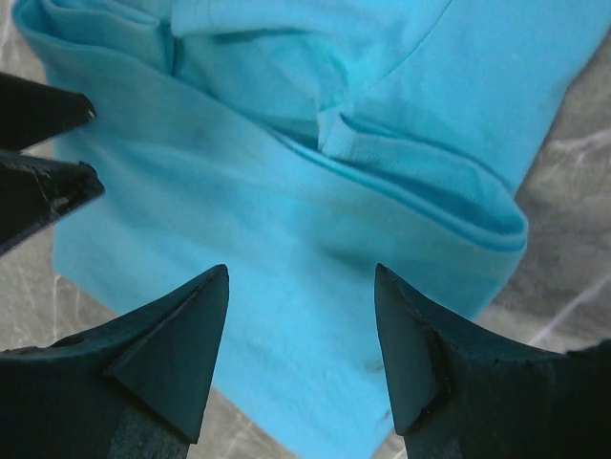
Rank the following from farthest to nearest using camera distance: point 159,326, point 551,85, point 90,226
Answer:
point 90,226 > point 551,85 > point 159,326

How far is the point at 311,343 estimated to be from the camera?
192 mm

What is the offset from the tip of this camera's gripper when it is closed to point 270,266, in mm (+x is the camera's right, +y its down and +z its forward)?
(-16, 1, 42)

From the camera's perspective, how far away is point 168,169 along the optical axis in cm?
20.1

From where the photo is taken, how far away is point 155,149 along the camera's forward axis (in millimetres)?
201

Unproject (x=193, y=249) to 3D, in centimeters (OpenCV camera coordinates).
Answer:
(-6.8, 1.2, 21.4)

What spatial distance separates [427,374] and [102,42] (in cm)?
20.7

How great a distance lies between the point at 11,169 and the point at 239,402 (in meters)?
0.174

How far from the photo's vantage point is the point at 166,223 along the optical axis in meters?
0.216

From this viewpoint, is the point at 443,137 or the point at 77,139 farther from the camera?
the point at 77,139

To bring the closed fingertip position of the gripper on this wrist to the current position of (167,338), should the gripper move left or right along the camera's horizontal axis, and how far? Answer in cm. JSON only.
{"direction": "left", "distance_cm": 2.9}

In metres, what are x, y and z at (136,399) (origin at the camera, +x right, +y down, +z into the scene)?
(-0.035, 0.033, 0.072)

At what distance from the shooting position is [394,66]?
0.441 ft

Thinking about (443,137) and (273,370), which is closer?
(443,137)

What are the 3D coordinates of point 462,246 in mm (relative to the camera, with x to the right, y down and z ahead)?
(54, 7, 136)

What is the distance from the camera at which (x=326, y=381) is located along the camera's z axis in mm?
191

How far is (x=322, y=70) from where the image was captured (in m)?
0.146

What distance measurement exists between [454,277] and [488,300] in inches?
0.60

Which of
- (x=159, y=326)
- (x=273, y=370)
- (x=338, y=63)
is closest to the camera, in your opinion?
(x=159, y=326)

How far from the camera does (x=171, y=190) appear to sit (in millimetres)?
205

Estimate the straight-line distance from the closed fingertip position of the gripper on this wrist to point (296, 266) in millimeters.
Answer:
35

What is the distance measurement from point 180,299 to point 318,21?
0.356 feet

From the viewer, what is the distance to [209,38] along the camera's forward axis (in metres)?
0.169

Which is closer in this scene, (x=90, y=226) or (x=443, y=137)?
(x=443, y=137)

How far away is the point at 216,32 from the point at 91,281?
20.2cm

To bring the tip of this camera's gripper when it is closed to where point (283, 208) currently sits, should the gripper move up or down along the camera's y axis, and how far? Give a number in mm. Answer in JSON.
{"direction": "up", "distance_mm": 27}

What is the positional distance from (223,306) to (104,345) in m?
0.071
